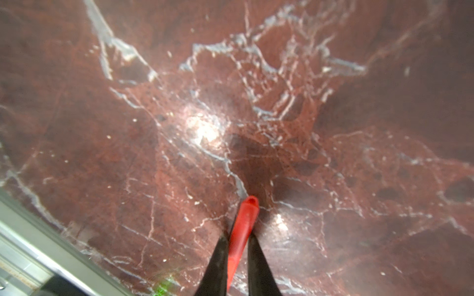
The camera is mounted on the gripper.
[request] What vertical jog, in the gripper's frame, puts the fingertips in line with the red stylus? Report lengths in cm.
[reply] 2.5 centimeters up.
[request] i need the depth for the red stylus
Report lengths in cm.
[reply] About 8.3 centimeters from the camera.
